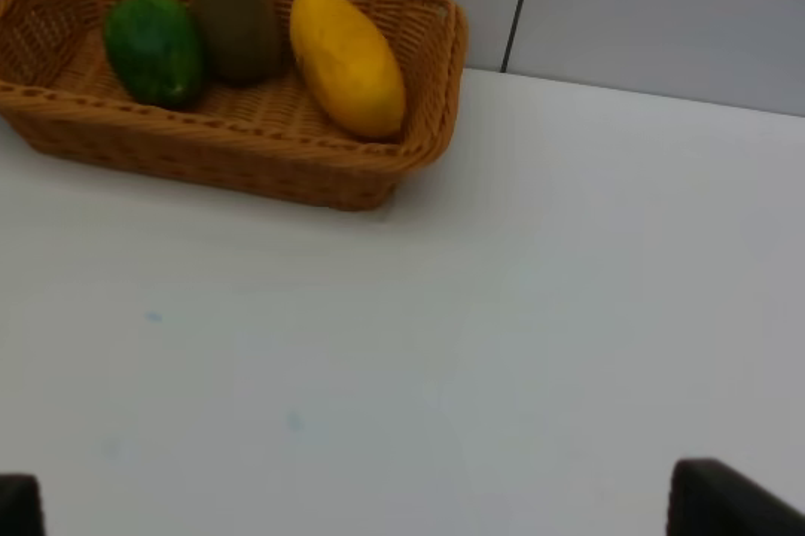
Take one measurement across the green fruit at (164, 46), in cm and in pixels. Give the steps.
Real size ~ 5.9 cm
Edges: (114, 69), (197, 33)
Size in pixels = sqrt((197 - 114)**2 + (69 - 33)**2) = 90 px
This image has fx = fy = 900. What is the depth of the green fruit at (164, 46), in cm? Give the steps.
Depth = focal length * real size / size in pixels = 900 * 5.9 / 90 = 59.0 cm
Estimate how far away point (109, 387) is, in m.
0.461
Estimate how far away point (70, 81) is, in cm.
62.8
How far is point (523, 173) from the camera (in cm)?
60.5
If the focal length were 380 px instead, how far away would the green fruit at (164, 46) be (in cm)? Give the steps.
Depth = focal length * real size / size in pixels = 380 * 5.9 / 90 = 24.9 cm
